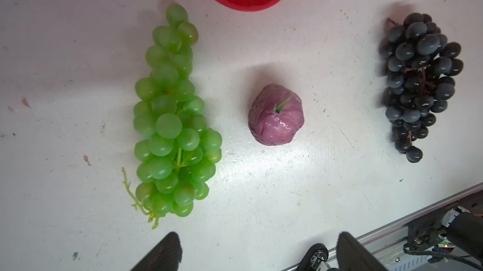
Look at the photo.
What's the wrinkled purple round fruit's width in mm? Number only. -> 50
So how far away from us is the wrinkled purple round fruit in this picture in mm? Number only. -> 176
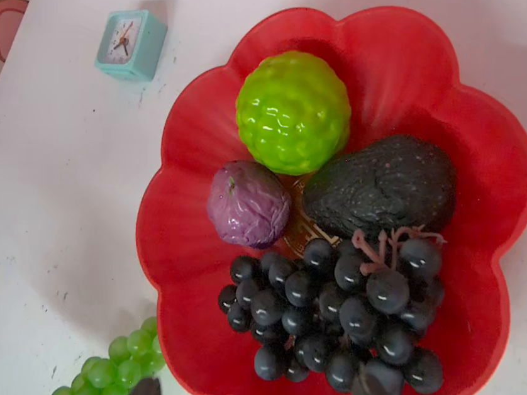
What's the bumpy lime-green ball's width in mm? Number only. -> 72
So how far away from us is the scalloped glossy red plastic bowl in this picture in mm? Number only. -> 273
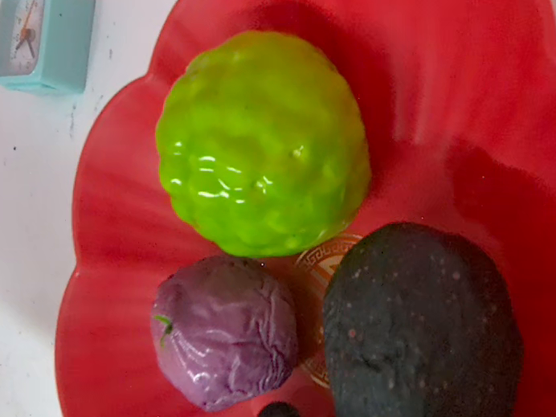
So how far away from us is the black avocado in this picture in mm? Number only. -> 135
